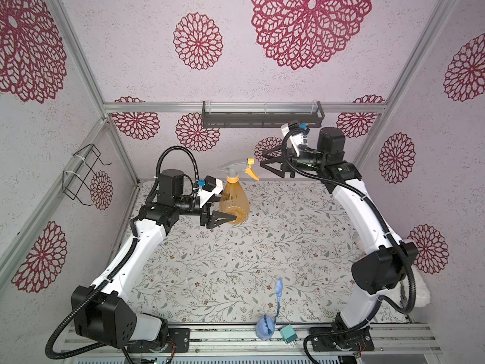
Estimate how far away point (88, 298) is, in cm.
39.5
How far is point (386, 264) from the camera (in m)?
0.456
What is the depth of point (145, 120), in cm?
100.7
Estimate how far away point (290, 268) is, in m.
0.923
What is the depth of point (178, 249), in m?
0.973
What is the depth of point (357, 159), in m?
1.159
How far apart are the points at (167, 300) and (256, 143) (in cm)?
79.6
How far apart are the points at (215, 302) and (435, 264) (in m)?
0.770
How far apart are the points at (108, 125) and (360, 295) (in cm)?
109.9
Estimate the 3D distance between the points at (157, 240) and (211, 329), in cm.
45.2
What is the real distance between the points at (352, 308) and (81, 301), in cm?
64.2
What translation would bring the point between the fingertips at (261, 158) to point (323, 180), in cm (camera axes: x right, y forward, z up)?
15.3, -8.8, -7.5
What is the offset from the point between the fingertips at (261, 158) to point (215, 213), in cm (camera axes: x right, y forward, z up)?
-13.3, -7.5, -16.3
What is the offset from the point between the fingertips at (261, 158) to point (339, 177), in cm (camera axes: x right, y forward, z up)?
17.9, -12.2, -7.1
